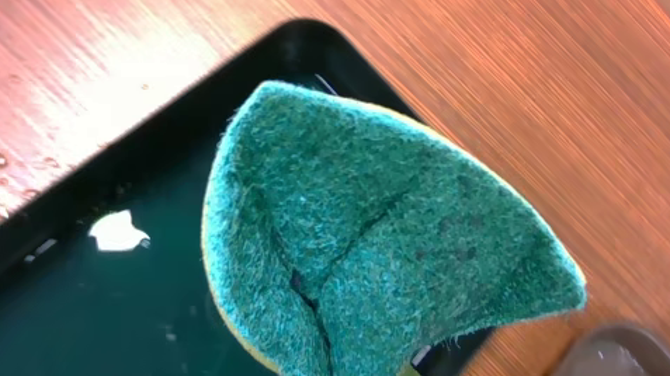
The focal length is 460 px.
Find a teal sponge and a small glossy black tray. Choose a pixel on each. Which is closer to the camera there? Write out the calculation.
Teal sponge: pixel (381, 251), depth ≈ 8.7 cm
Small glossy black tray: pixel (304, 54), depth ≈ 25.4 cm
Depths: 8.7 < 25.4
Closer: teal sponge
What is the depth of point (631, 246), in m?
0.32
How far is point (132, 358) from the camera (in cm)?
21.5
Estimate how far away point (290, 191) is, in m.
0.08
